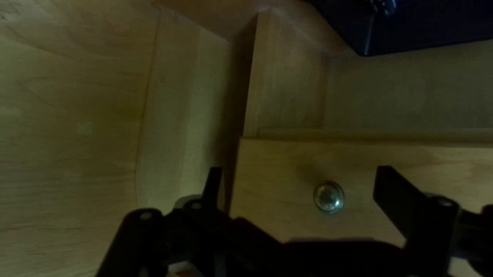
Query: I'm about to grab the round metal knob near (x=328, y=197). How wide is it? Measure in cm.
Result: 2.0 cm.
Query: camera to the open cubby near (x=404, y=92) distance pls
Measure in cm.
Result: 32.0 cm.
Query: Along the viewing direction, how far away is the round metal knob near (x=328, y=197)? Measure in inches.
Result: 7.2 in.
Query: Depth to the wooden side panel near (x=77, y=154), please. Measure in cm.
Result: 26.6 cm.
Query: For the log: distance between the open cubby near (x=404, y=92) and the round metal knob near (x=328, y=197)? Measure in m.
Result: 0.208 m.
